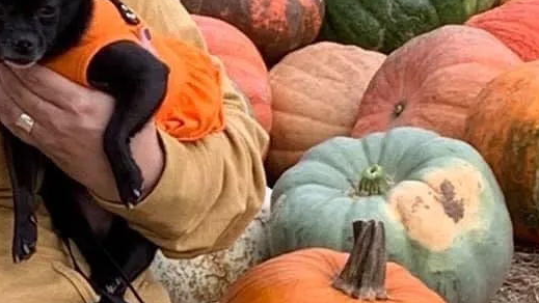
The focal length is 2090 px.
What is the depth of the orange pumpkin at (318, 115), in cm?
411.3
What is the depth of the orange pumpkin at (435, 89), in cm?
384.0
